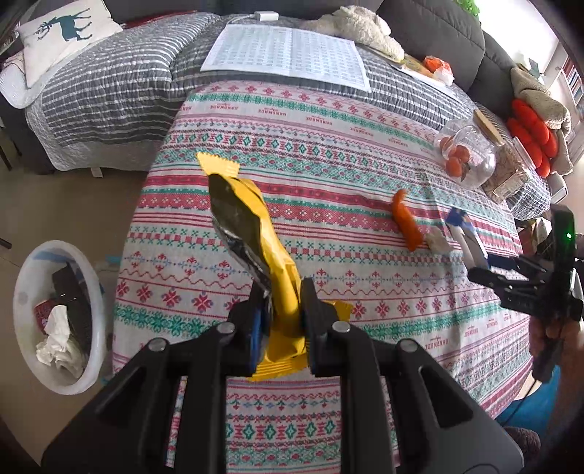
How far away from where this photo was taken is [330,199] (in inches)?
9.69

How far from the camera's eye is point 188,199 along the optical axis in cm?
21.5

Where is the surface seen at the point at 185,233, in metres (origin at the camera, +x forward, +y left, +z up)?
(0.199, 0.092, -0.004)

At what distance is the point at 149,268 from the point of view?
0.180m

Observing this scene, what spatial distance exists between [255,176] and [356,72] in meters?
0.301

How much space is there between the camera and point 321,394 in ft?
0.509

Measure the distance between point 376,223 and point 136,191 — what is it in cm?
61.9

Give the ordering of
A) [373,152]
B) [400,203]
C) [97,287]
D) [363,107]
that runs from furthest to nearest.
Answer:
[363,107]
[373,152]
[400,203]
[97,287]

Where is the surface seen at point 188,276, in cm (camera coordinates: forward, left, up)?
(18.3, 8.3, -4.1)

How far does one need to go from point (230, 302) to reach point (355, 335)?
0.439 feet

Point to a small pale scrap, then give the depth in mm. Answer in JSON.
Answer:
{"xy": [436, 241], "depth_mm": 231}

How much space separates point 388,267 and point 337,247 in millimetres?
63

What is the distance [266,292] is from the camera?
94 mm

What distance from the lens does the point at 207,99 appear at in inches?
11.22

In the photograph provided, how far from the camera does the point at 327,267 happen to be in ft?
0.691

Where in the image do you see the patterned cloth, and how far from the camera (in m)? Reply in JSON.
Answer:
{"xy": [327, 175], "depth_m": 0.261}

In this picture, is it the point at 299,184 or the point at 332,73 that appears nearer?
the point at 299,184

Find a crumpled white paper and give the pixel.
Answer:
(58, 340)

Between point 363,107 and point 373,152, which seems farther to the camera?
point 363,107

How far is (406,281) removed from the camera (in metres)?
0.218
